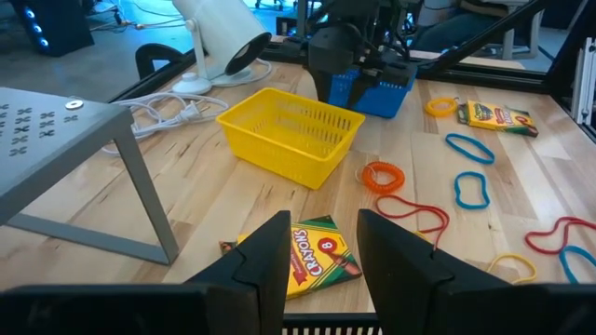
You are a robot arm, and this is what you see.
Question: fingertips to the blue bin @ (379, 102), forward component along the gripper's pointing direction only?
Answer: 39.0 centimeters.

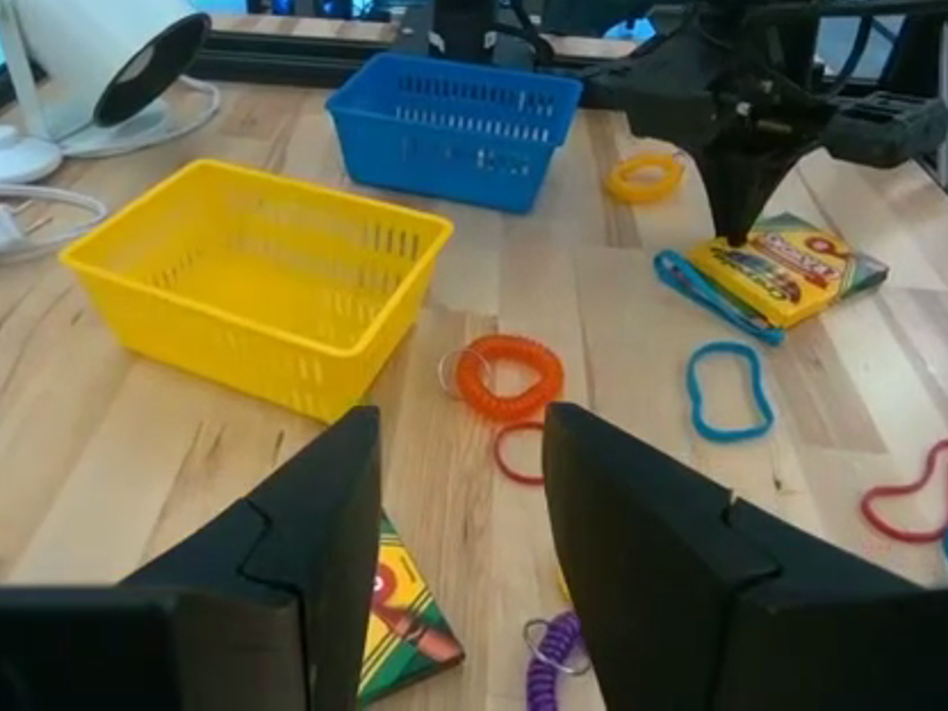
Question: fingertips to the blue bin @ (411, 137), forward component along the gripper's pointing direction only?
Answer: 37.8 centimeters.

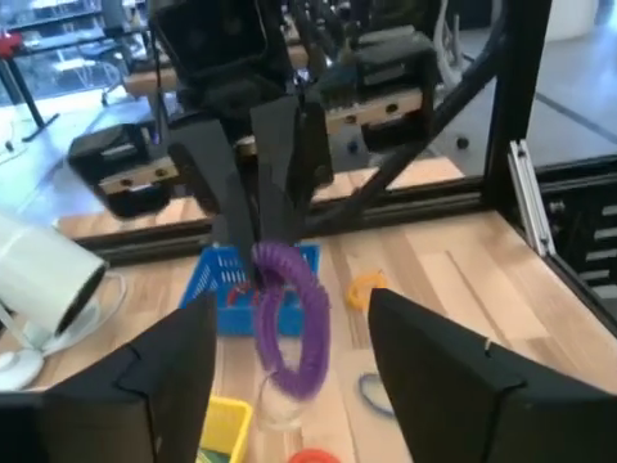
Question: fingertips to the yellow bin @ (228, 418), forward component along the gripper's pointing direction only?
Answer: 19.0 centimeters.

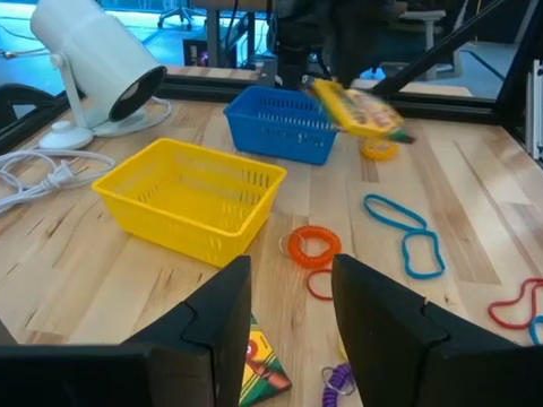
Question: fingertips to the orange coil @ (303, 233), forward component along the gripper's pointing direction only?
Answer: 24.3 centimeters.

